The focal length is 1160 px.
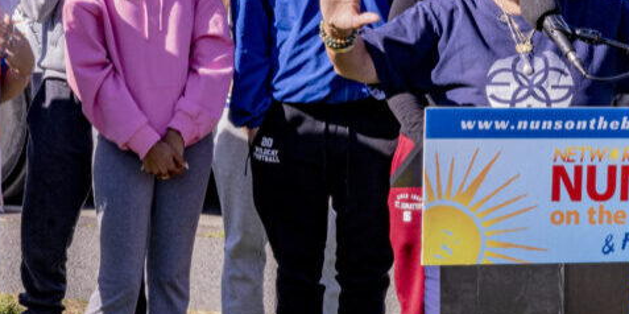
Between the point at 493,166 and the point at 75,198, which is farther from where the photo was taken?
the point at 75,198

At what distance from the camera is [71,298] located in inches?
256

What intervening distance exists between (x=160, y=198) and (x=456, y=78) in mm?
1265

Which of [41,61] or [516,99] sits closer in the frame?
[516,99]

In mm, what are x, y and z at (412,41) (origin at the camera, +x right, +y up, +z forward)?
(304, 360, 3602)

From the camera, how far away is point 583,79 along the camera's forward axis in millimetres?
3525

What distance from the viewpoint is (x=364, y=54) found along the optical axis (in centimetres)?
356

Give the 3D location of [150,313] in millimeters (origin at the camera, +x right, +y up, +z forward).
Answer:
(-608, -582, 4323)

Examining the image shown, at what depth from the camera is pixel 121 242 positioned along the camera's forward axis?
4109 mm

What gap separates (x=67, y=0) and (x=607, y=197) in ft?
7.19

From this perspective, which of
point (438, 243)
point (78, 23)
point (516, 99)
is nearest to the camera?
point (438, 243)

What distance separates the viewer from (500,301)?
2.84m

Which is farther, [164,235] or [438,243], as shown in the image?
[164,235]

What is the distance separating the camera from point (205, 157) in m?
4.30

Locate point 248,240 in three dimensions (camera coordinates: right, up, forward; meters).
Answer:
(-0.31, -0.39, 5.37)

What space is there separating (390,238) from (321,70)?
2.39 ft

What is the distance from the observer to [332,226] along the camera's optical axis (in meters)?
5.65

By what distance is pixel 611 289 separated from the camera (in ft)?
9.44

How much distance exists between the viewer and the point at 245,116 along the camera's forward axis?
14.9 ft

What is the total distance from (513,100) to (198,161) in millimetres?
1314

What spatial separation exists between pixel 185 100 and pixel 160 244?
0.53 meters

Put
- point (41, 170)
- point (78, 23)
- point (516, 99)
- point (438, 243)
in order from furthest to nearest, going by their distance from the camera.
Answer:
point (41, 170) > point (78, 23) > point (516, 99) > point (438, 243)

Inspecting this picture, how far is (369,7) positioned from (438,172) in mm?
1902
